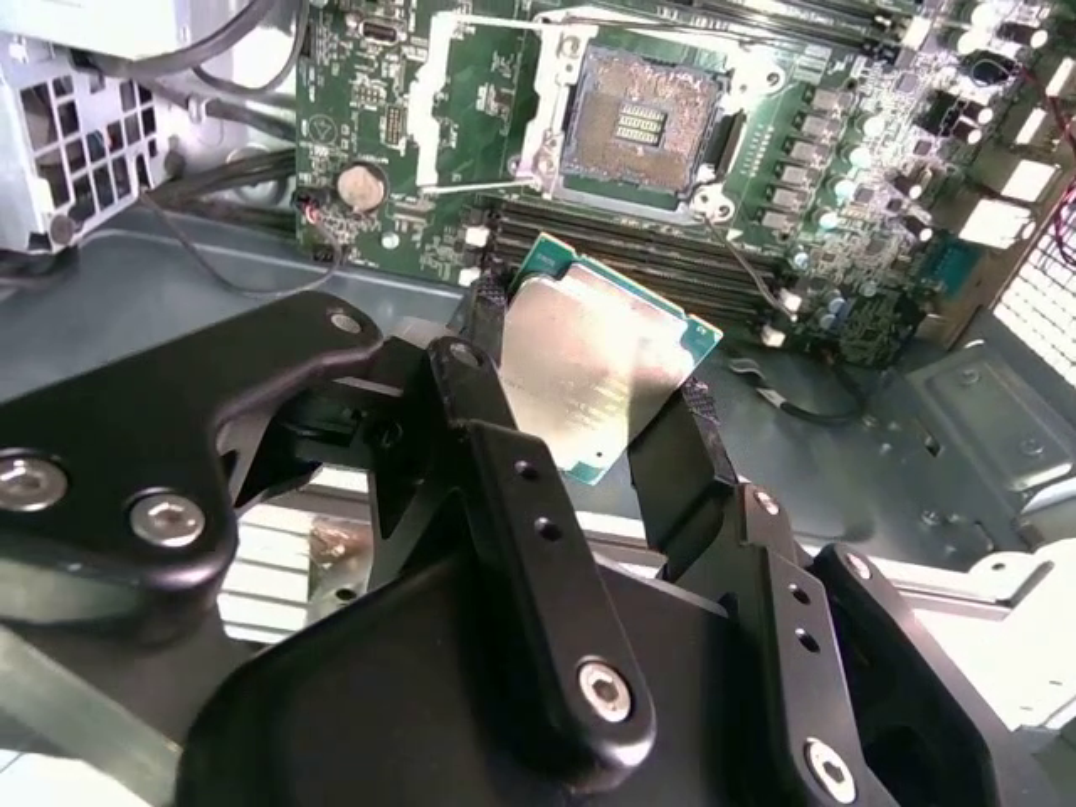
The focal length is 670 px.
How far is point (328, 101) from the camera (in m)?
0.277
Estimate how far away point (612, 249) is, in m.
0.307
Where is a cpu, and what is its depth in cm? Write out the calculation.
Position in the image: (612, 337)
Edge pixels: (504, 318), (656, 411)
Span in the image = √((656 − 504)² + (411 − 318)²) = 178 px
Actual span ≈ 4.1 cm
Depth = focal length × actual span / span in the image = 670 × 4.1 / 178 = 15.4 cm
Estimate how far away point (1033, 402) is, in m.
0.246
